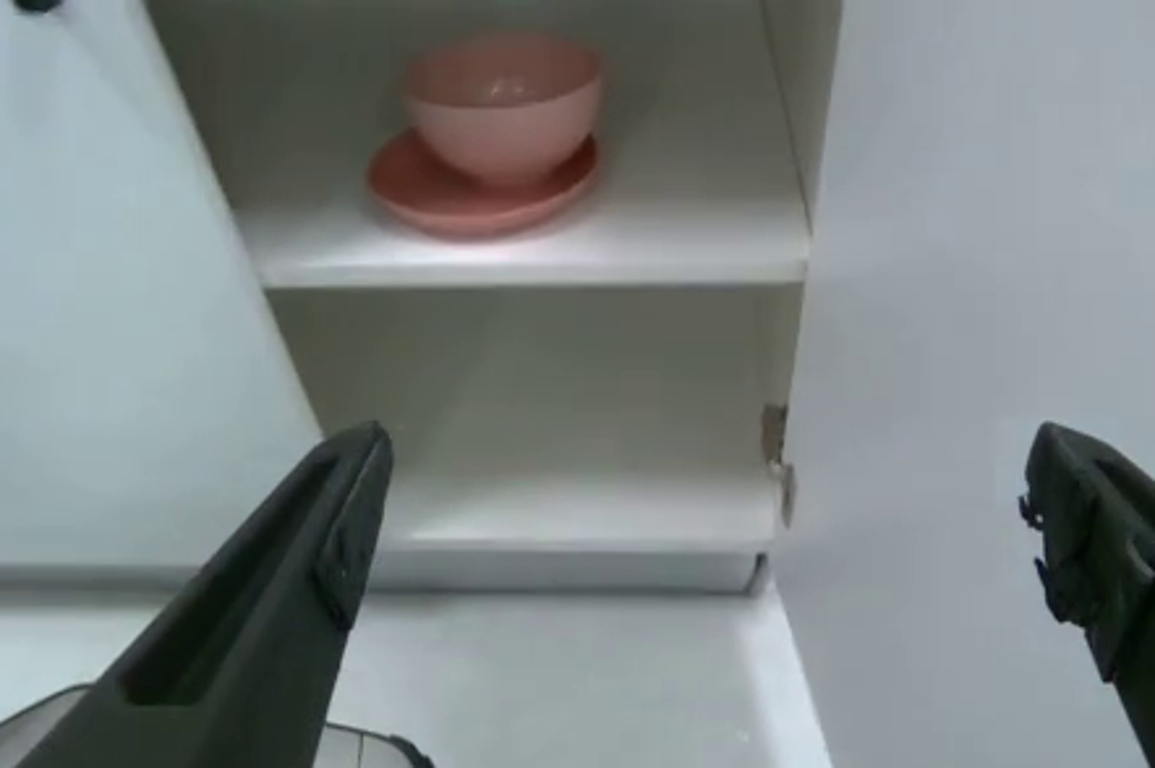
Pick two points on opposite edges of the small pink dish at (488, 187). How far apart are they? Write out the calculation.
Actual size ≈ 15.2 cm
Edges: (369, 182), (583, 191)
Apparent size = √((583 - 369)² + (191 - 182)²) = 214 px
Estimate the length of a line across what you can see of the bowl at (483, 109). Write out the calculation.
Actual size ≈ 12.4 cm
Edges: (408, 109), (597, 109)
Apparent size = 597 - 408 = 189 px
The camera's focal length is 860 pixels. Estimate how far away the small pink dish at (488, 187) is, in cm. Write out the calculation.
Depth = focal length × actual size / apparent size = 860 × 15.2 / 214 = 61.1 cm
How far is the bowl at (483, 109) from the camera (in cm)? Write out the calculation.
Depth = focal length × actual size / apparent size = 860 × 12.4 / 189 = 56.4 cm
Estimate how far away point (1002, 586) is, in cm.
36.8
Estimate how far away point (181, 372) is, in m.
0.596
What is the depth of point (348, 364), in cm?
90.0
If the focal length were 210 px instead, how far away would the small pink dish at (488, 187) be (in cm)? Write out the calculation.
Depth = focal length × actual size / apparent size = 210 × 15.2 / 214 = 14.9 cm
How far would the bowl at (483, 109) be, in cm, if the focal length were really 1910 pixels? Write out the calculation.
Depth = focal length × actual size / apparent size = 1910 × 12.4 / 189 = 125.3 cm
